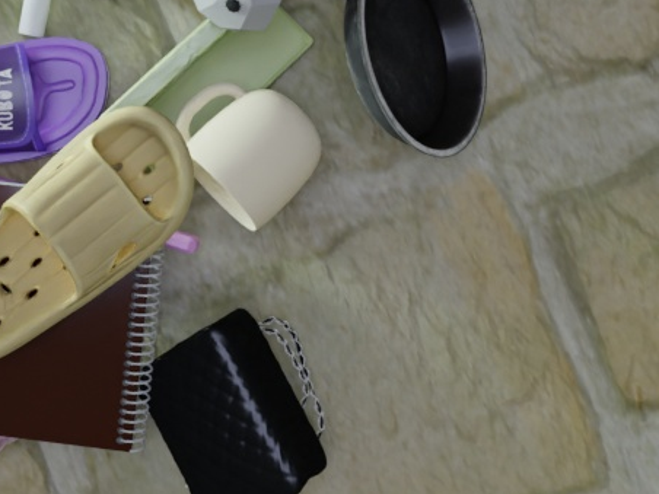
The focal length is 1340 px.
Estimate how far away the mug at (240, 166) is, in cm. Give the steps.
Opposite edges: (197, 93), (295, 196)
True size ~ 12.1 cm
Apparent size = sqrt((295 - 197)**2 + (196 - 93)**2) = 142 px
Depth = focal length * true size / apparent size = 1340 * 12.1 / 142 = 114.2 cm
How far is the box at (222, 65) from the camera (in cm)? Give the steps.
Opposite edges: (108, 110), (312, 39)
True size ~ 18.7 cm
Apparent size = sqrt((312 - 108)**2 + (110 - 39)**2) = 216 px
Depth = focal length * true size / apparent size = 1340 * 18.7 / 216 = 116.0 cm
